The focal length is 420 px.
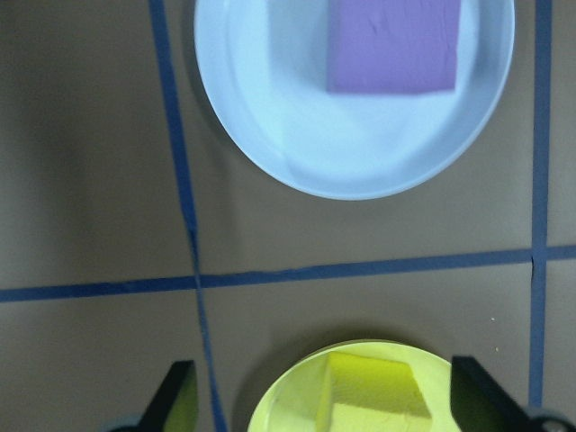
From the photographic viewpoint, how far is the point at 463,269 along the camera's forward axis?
0.310 meters

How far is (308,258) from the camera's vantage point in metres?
0.310

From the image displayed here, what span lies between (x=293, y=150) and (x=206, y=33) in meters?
0.094

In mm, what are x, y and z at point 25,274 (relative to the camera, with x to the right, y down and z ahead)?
(-200, 44, 312)

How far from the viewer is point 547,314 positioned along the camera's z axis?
320mm

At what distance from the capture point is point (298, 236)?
306 mm

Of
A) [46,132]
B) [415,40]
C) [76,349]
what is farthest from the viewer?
[76,349]

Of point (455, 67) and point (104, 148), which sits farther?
point (104, 148)

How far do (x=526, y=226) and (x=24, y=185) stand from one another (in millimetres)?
363

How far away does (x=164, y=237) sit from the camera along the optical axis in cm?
30.3

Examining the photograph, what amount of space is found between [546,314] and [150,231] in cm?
30.6

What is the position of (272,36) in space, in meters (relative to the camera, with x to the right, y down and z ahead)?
(-0.013, -0.117, 0.272)

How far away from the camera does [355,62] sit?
10.05 inches

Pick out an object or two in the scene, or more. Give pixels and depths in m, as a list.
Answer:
- white plate (269, 109): 0.283 m
- purple block (391, 44): 0.252 m
- round yellow plate (278, 396): 0.328 m
- yellow block (370, 396): 0.283 m

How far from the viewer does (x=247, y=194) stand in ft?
0.973

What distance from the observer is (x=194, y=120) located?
28.5 cm

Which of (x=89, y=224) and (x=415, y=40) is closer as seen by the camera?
(x=415, y=40)

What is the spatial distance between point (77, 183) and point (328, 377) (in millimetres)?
229
